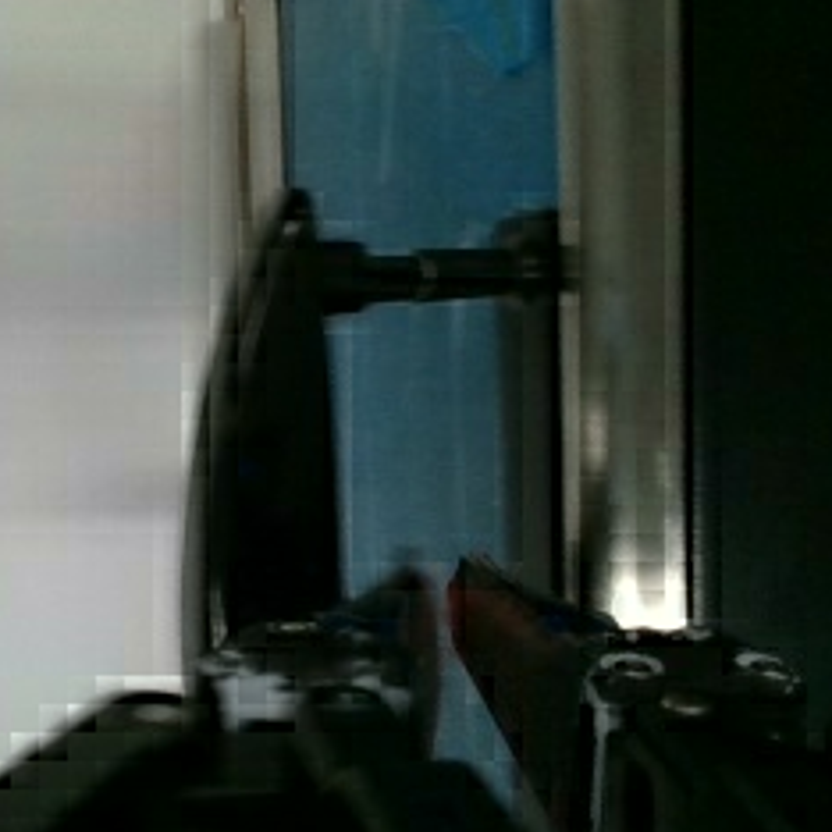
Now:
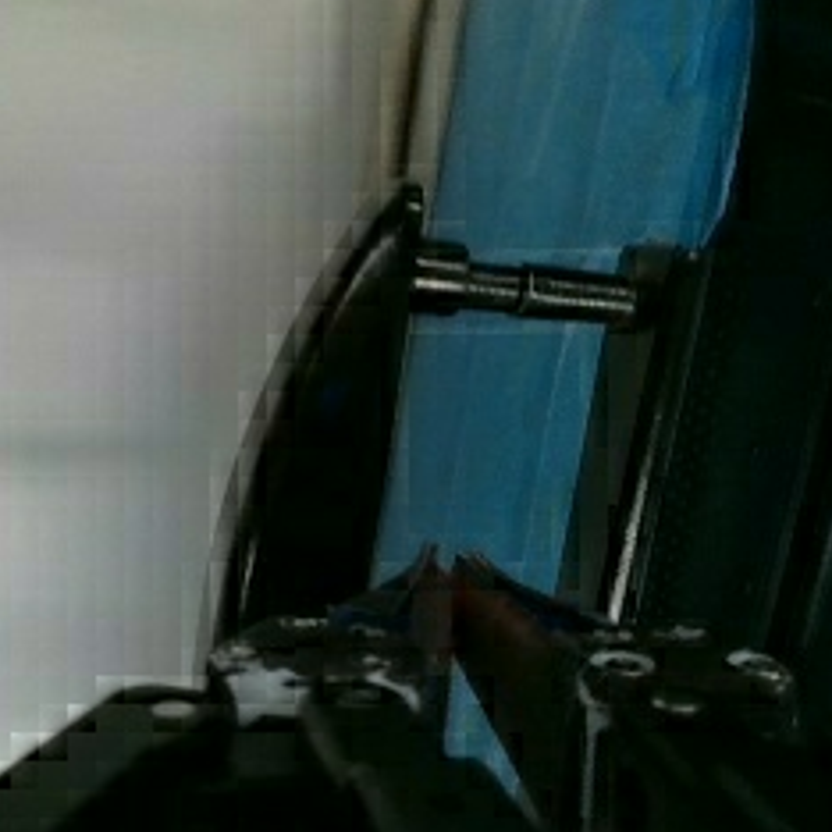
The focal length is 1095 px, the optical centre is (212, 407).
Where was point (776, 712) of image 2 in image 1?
on the gripper
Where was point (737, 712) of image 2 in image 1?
on the gripper
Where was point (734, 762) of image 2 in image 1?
on the gripper
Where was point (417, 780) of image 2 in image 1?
on the gripper
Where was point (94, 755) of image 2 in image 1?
on the gripper
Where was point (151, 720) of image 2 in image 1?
on the gripper
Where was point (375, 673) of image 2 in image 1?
on the gripper
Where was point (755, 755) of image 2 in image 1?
on the gripper
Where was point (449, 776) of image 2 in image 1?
on the gripper
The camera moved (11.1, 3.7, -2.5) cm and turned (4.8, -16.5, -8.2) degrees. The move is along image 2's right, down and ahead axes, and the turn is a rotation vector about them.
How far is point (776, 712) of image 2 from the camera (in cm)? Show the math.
Match in image 1: it moves with the camera, so can't triangulate
Depth ≈ 11.1 cm
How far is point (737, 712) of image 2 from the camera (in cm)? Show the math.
Match in image 1: it moves with the camera, so can't triangulate
Depth ≈ 11.0 cm
